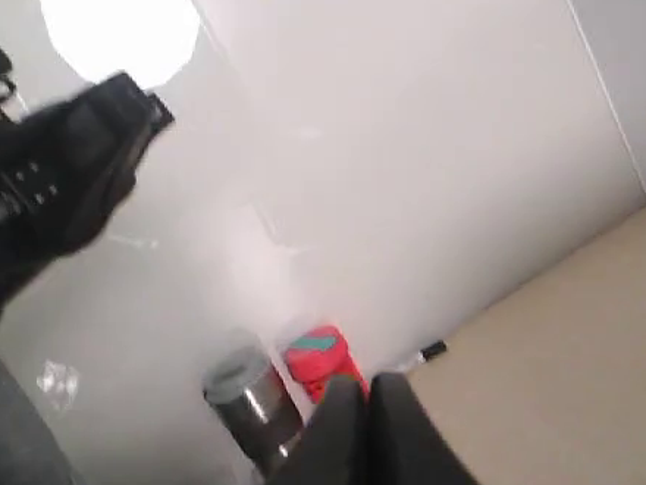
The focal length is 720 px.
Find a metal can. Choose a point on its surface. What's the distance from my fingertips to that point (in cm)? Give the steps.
Where the fingertips would meet: pixel (365, 424), depth ≈ 12.0 cm
Metal can: pixel (251, 403), depth ≈ 90.6 cm
Ahead = object depth - fingertip depth = 90.6 - 12.0 = 78.6 cm
Right of the fingertips ≈ -14.6 cm
Down from the fingertips ≈ 18.2 cm
Straight-line distance = √(ahead² + right² + down²) = √(78.6² + (-14.6)² + 18.2²) = 82.0 cm
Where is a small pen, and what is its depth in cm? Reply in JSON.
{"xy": [429, 349], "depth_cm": 105.4}
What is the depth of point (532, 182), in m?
1.084
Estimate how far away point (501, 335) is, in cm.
100.1
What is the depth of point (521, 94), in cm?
105.0
